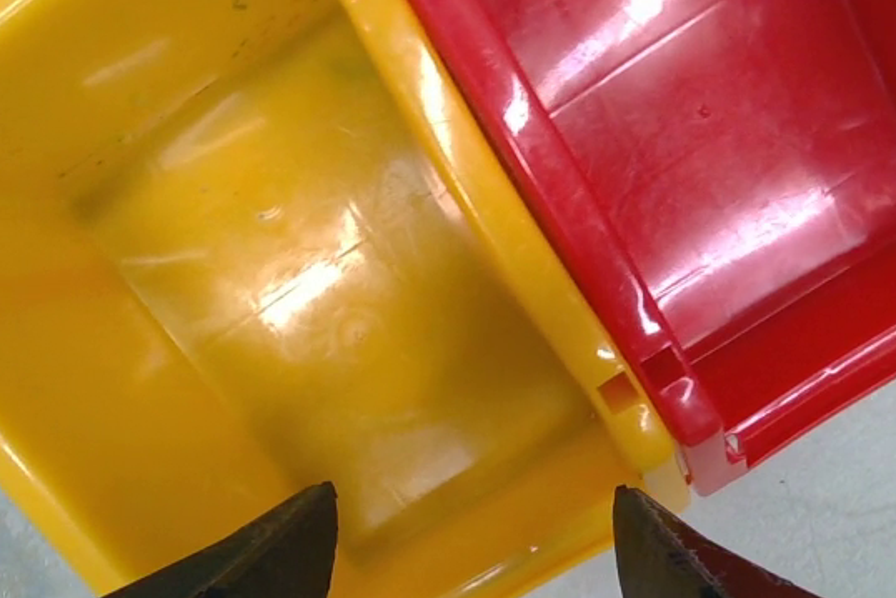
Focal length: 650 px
Along the tool axis, the red plastic bin seen at x=773, y=177 sits beyond the tool tip by 10 centimeters.
Centering the tool tip on the yellow plastic bin seen at x=262, y=274 calls for a sideways translation of 7 centimeters left.
The side of the gripper that the red plastic bin seen at x=773, y=177 is on is the right.
The gripper's remaining advance to be level with the yellow plastic bin seen at x=262, y=274 is 8 centimeters.
